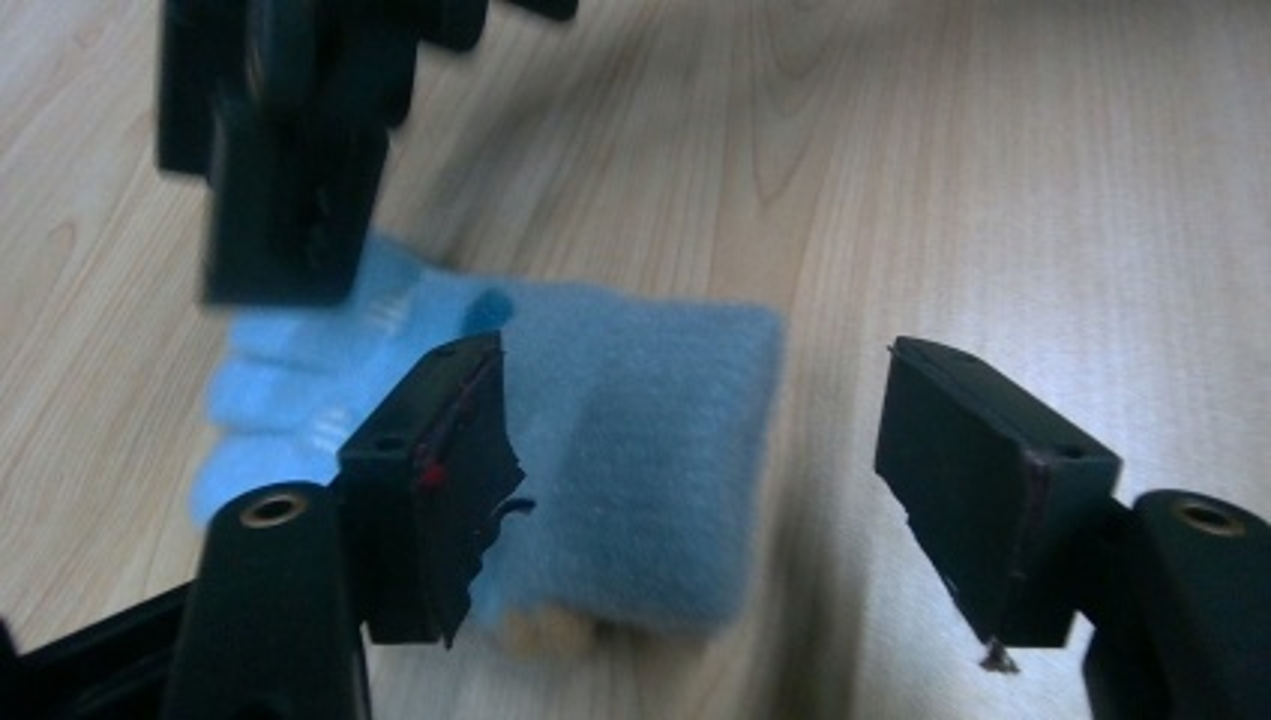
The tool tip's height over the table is 31 mm.
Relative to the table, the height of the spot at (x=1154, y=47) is 0 mm.
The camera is 136 mm above the table.
